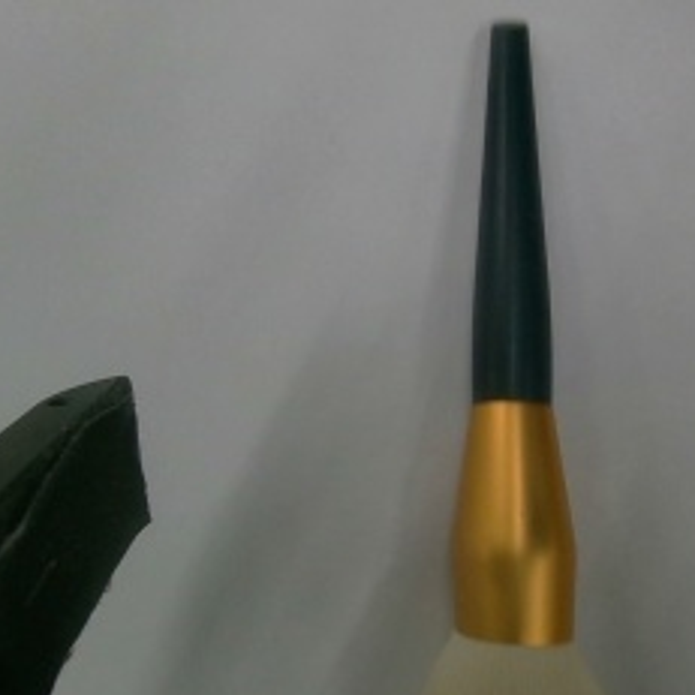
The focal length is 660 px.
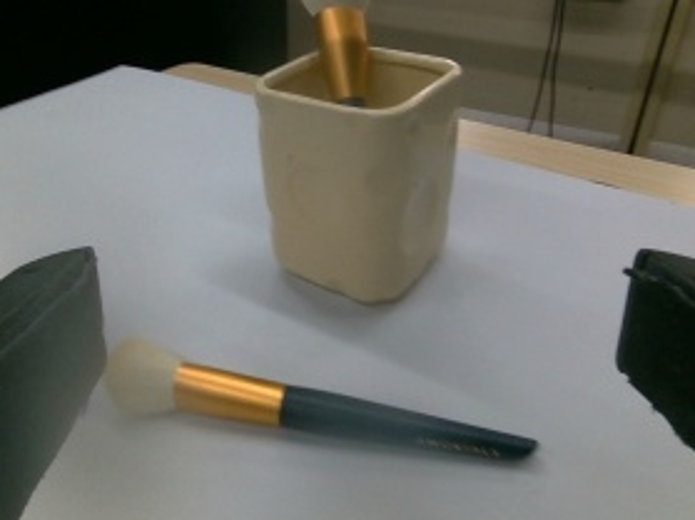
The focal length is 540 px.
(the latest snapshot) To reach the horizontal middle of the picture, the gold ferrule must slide right.
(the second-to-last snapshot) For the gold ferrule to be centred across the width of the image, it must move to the left.
